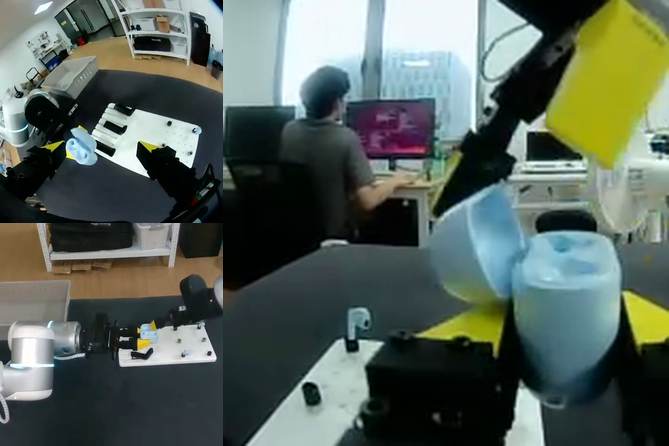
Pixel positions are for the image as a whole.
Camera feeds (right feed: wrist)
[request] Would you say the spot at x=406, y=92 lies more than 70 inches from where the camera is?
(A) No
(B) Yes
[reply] B
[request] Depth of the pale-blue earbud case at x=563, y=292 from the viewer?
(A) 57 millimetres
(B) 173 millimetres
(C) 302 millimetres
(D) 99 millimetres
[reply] D
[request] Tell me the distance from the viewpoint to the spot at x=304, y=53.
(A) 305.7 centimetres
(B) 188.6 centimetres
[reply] A
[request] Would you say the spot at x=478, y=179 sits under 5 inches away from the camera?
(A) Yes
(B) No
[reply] B
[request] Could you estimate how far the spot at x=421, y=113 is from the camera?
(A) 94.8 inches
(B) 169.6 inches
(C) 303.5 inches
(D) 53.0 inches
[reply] A
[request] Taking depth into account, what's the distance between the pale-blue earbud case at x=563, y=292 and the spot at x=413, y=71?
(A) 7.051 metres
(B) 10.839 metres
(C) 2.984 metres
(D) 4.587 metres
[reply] C
